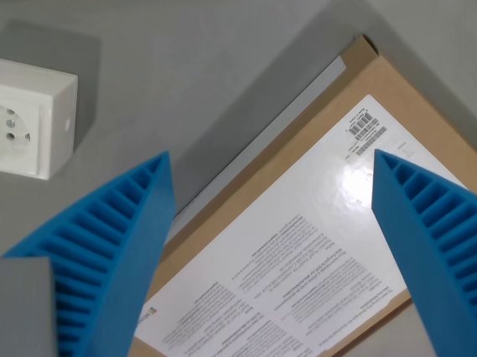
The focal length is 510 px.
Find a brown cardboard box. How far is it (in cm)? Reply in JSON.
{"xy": [360, 97], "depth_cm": 30.2}
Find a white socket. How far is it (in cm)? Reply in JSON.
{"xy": [33, 118], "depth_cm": 31.5}
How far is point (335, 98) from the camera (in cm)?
30.3
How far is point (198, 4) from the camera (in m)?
0.336
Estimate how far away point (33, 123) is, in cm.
31.6
